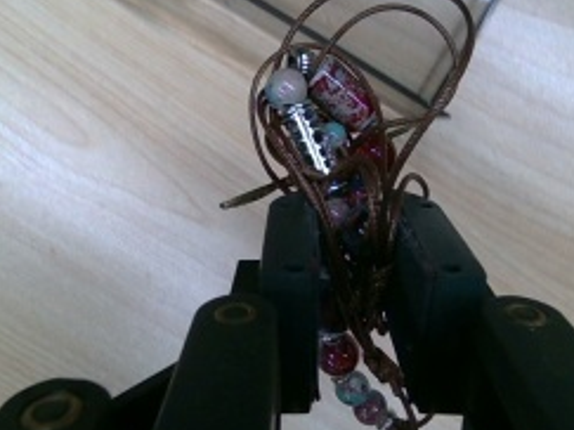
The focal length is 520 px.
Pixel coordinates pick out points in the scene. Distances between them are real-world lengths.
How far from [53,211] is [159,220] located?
3.7 centimetres

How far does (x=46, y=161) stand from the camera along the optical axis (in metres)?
0.182

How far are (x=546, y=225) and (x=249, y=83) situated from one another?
0.384 feet

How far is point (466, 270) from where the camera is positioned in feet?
0.247

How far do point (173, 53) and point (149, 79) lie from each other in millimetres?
12

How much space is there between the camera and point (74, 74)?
7.03 inches

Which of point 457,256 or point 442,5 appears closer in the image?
point 457,256

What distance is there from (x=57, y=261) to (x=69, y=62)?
0.069m

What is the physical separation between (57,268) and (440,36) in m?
0.157

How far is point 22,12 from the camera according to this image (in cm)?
17.7

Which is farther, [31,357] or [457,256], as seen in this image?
[31,357]

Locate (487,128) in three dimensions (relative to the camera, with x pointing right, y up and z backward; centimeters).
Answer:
(7.1, 3.0, -17.7)

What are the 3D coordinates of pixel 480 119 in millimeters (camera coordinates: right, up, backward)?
(68, 33, -177)

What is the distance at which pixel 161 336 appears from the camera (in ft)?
0.614

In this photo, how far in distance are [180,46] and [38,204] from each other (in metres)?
0.074

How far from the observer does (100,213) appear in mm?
183

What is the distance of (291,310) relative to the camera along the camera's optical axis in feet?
0.252

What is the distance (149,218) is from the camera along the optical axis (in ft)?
0.600

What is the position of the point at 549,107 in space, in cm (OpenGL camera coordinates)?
(9.2, 3.8, -17.6)

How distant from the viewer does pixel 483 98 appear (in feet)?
0.578

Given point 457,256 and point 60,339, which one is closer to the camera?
point 457,256
